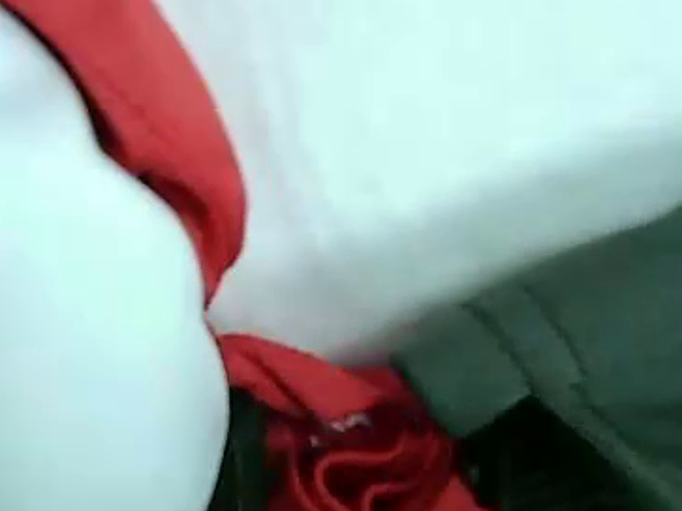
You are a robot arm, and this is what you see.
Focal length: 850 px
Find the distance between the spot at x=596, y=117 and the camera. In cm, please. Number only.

12.9

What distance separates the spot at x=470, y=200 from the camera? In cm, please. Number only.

13.3

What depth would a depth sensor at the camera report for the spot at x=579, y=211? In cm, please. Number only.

13.5

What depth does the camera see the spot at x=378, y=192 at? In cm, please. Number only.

13.1

